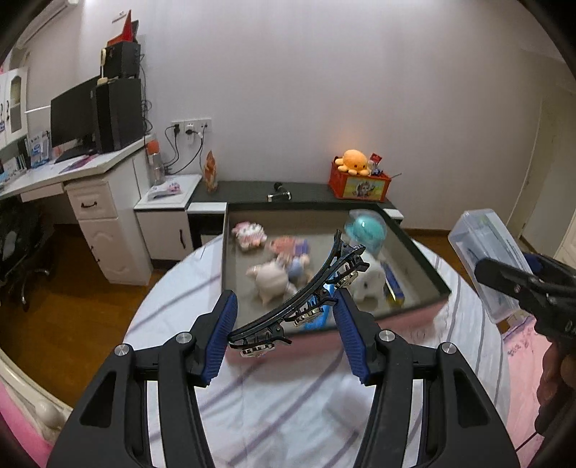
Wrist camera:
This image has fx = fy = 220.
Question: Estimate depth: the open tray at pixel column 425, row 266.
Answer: Approx. 10.7 inches

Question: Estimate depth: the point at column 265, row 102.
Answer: Approx. 41.6 inches

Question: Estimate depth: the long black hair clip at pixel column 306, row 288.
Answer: Approx. 4.5 inches

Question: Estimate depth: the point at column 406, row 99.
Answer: Approx. 41.5 inches

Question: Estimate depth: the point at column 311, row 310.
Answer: Approx. 4.0 inches

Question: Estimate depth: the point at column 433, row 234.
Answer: Approx. 68.8 inches

